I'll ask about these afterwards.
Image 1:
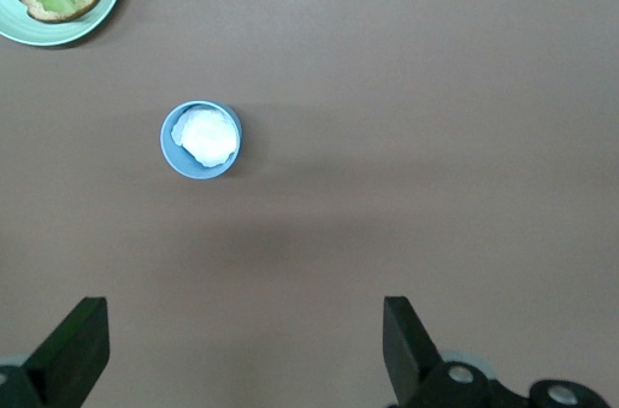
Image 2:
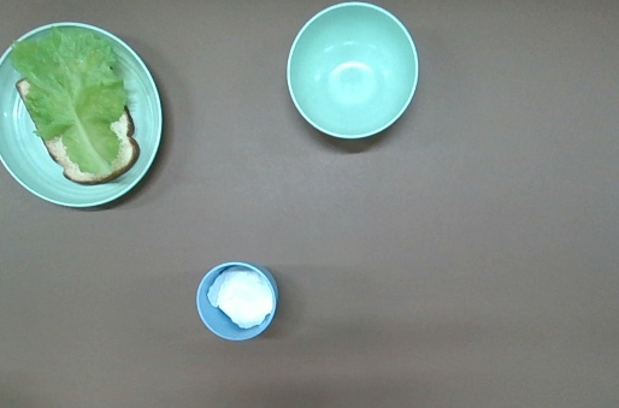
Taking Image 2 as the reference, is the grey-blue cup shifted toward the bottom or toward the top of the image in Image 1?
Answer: toward the top
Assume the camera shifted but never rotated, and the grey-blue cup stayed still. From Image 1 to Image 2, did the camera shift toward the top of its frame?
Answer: yes
